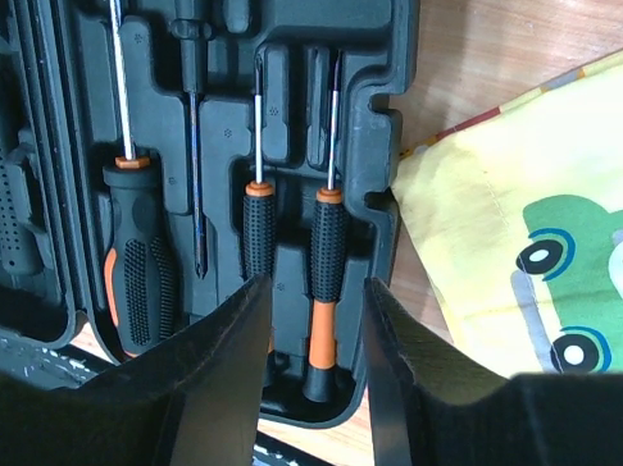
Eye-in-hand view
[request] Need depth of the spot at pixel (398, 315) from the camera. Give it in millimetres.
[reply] 110
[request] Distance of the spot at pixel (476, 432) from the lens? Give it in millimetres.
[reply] 43
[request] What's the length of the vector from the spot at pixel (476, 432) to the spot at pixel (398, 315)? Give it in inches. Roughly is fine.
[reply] 3
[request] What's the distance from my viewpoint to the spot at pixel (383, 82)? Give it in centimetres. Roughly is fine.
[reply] 16
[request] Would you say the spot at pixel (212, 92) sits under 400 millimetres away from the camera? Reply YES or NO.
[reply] YES
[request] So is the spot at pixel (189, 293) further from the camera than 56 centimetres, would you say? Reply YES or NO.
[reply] NO
